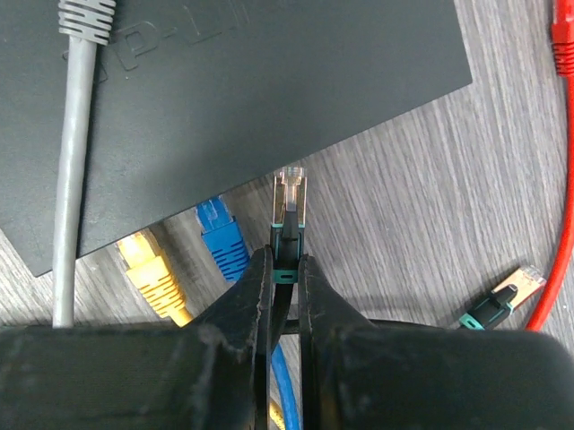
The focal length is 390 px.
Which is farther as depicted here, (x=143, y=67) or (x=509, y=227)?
(x=509, y=227)

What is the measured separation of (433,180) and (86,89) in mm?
134

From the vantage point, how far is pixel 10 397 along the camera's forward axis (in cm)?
3.1

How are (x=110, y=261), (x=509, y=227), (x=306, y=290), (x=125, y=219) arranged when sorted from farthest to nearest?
(x=509, y=227)
(x=110, y=261)
(x=125, y=219)
(x=306, y=290)

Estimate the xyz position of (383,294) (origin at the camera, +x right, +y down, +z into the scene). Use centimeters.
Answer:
(4.4, 3.6, 17.5)

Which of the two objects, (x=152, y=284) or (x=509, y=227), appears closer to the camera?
(x=152, y=284)

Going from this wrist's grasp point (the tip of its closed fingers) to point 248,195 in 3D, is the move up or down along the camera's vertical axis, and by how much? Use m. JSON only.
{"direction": "up", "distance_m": 0.025}

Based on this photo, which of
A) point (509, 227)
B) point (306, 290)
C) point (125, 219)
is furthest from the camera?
point (509, 227)

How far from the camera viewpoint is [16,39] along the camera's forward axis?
10.5 cm

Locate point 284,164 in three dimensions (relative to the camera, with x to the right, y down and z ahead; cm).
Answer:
(-0.1, -1.7, 12.8)

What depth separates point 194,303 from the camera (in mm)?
159

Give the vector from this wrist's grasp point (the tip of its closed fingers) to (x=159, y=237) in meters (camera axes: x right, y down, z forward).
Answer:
(-0.049, -0.009, 0.001)

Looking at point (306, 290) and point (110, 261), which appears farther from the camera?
point (110, 261)

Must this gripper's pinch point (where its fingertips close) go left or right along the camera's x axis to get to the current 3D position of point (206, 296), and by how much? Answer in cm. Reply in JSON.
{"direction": "left", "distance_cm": 3.3}

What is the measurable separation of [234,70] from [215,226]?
0.052 m

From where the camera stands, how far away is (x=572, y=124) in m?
0.170

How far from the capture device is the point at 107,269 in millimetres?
150

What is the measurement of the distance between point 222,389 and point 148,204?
0.091 meters

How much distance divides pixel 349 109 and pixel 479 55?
0.073 metres

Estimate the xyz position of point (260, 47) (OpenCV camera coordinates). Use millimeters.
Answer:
(-8, -51, 117)

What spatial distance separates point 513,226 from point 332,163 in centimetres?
9.6

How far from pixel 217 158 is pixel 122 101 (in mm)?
32

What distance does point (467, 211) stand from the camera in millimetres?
174

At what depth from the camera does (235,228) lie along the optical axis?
0.138 m

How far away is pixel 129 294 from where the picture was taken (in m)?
0.153

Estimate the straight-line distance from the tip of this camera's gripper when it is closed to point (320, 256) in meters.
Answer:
0.021

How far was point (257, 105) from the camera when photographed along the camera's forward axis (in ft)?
0.398
